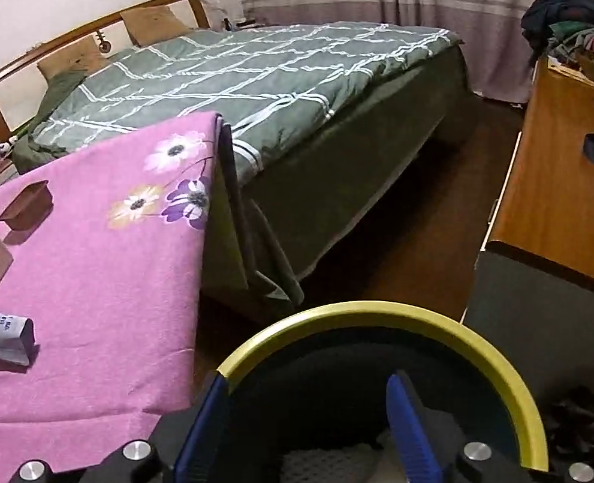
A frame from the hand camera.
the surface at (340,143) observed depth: 0.941m
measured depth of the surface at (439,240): 1.360m
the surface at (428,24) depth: 2.267m
